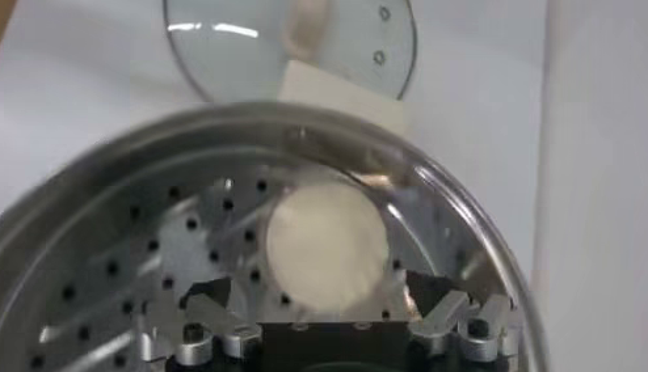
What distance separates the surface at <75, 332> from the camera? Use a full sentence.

From the lens, the surface at <75, 332> is about 22.9 centimetres away.

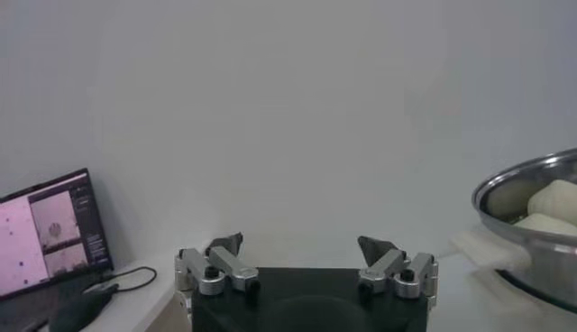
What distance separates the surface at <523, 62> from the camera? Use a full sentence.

From the lens, the surface at <523, 62> is about 59.5 centimetres away.

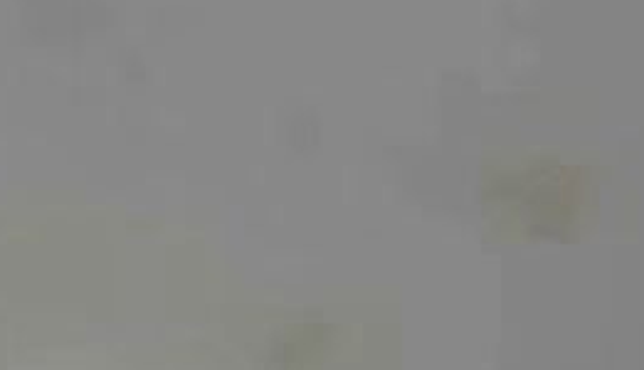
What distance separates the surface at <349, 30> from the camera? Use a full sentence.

From the lens, the surface at <349, 30> is about 68.5 centimetres away.

